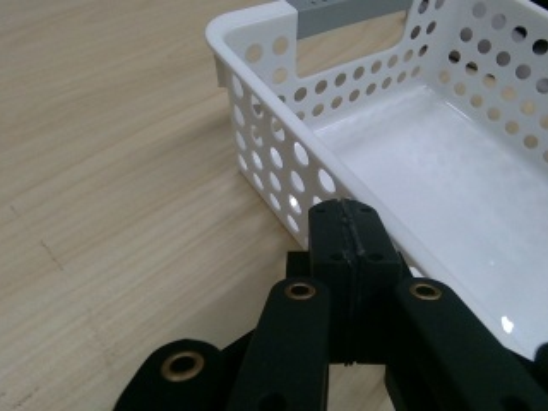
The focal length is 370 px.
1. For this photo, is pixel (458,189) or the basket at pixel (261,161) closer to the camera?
Closer: the basket at pixel (261,161)
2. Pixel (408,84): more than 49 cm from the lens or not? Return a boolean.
false
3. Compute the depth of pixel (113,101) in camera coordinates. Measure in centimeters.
Approximately 22.9 cm.
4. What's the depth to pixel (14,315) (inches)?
Close to 6.0 in.
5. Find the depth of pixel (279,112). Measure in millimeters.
115 mm, roughly.
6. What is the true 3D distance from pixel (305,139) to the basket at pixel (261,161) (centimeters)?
My estimate is 6.4 cm.
